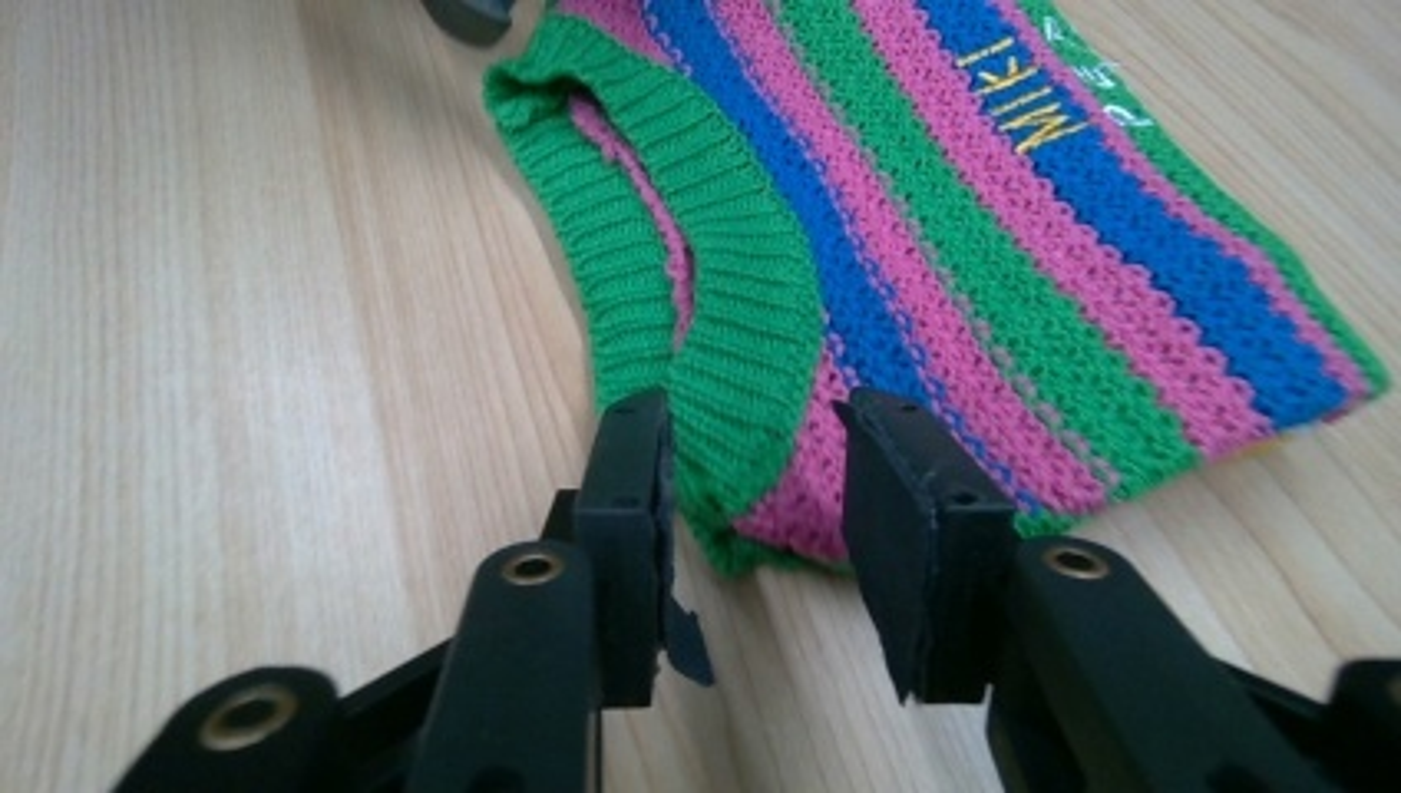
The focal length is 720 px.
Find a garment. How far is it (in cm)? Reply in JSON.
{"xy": [873, 196], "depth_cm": 14.9}
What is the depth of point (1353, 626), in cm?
12.6
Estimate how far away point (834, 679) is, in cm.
11.7
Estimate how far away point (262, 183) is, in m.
0.156
